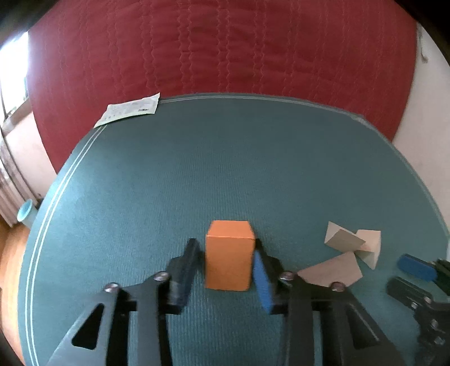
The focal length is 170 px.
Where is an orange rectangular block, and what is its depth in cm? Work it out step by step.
Position in the image: (230, 240)
Endpoints: (205, 254), (252, 256)
Size in the image = sqrt((252 - 205)^2 + (256 - 254)^2) = 47 px
True size ≈ 2.9 cm
Distance = focal length * true size / size in the image = 170 * 2.9 / 47 = 10.5 cm
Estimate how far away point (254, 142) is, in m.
0.231
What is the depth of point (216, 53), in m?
0.330
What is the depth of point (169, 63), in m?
0.339
